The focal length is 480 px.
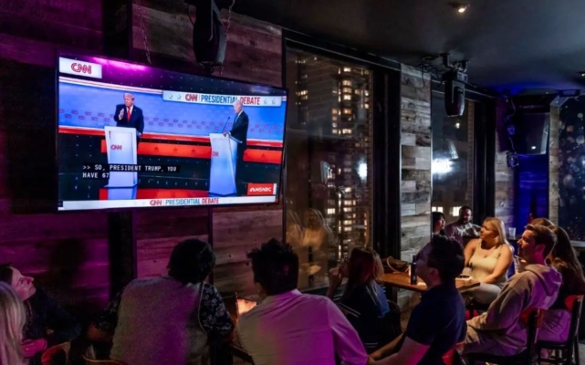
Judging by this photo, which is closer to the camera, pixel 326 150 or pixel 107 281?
pixel 107 281

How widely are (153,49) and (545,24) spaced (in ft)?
10.0

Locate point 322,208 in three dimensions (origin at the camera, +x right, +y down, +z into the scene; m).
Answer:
(0.29, 0.25, 4.56)

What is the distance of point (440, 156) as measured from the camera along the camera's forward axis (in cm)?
620

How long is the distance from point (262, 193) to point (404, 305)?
8.55 ft

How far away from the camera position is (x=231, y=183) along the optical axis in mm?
3133

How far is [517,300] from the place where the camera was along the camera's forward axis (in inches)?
112

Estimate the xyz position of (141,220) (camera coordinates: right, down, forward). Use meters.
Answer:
(-0.96, 0.24, 3.03)

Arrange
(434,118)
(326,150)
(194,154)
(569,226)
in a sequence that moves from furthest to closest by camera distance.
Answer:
(569,226) > (434,118) > (326,150) > (194,154)

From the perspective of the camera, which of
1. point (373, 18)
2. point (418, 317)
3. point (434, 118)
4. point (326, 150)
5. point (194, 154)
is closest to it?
point (418, 317)

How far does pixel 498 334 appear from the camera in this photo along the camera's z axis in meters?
2.97

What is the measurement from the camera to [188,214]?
10.8 ft

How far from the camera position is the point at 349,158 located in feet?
15.9

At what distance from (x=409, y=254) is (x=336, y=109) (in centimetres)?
177

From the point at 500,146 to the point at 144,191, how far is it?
18.9ft

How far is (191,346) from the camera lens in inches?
86.4

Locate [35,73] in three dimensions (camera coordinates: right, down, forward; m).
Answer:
(-1.43, -0.61, 2.65)

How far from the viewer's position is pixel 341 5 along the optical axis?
336cm

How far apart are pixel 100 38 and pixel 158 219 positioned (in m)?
1.18

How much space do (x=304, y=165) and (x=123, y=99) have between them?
204 centimetres

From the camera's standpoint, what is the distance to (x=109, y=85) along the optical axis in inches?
99.8

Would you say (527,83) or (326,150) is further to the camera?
(527,83)

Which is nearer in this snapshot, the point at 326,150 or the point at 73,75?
the point at 73,75
